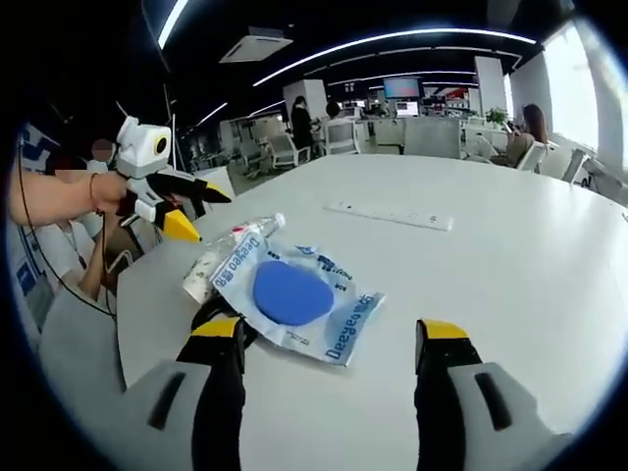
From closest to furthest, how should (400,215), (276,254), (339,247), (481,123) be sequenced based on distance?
(276,254) < (339,247) < (400,215) < (481,123)

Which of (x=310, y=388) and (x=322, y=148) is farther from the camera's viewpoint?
(x=322, y=148)

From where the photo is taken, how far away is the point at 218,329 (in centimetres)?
8.6

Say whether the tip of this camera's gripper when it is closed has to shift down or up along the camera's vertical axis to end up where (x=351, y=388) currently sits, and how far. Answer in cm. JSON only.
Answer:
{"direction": "down", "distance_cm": 9.9}

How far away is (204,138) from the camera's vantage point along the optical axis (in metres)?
4.571

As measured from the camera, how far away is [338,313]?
0.224 m

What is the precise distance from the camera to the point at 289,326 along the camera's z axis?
0.217m

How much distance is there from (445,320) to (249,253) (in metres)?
0.278

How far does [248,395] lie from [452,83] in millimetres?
6568

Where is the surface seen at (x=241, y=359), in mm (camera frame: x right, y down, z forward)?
(-42, 67, 84)

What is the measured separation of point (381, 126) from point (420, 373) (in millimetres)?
5428

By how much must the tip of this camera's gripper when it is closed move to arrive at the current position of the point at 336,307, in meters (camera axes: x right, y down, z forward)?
(0.003, 0.037, 0.104)

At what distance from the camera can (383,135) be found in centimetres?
467.8

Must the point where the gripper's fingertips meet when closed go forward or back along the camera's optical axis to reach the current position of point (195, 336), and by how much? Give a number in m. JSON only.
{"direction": "back", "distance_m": 0.051}

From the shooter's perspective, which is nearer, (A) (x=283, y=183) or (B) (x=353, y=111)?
(A) (x=283, y=183)

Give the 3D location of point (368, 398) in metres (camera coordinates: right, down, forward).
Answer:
(0.042, 0.159, 0.142)

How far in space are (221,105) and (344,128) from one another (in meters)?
4.122

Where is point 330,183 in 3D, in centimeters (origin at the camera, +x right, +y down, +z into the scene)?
(2.1, -15.2, 68.3)

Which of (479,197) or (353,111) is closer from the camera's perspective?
(479,197)

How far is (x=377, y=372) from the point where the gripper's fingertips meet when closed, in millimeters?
104

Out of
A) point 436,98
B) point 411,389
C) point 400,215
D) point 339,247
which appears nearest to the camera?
point 411,389

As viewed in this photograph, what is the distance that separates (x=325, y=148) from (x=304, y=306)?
2.863m

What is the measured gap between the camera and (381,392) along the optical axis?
5.72 inches

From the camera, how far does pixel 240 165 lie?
4.770 m

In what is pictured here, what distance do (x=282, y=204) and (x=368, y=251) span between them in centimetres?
34.6

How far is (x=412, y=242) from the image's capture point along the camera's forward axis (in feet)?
1.095

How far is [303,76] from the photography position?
479.6cm
